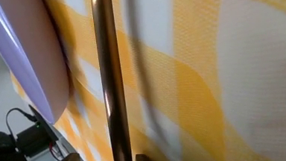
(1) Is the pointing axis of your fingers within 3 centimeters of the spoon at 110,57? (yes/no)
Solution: no
